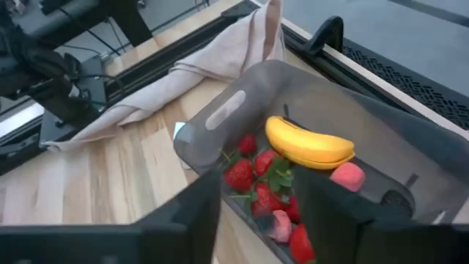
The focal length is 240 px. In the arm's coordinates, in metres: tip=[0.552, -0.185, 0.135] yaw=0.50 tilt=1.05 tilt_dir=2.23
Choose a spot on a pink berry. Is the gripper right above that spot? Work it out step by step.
Pink berry: at (346, 176)
Spot straight below the gripper: (285, 241)
Offset right in the image ~ 0.061 m
Offset up in the image ~ 0.052 m
Image right, in the arm's axes = (cos(yaw), sin(yaw)) = (cos(0.50), sin(0.50)) = (0.878, 0.479)
Image up, in the arm's axes = (-sin(yaw), cos(yaw)) = (-0.479, 0.878)
Move = offset right * image right + offset up * image up = 0.061 * (0.878, 0.479) + 0.052 * (-0.479, 0.878) = (0.029, 0.075) m
Target = tip + move = (0.552, -0.185) + (0.029, 0.075) = (0.581, -0.110) m
Distance to move = sqrt(0.029**2 + 0.075**2) = 0.080 m
Lined up (within 0.02 m)? 0.080 >= 0.02, so no
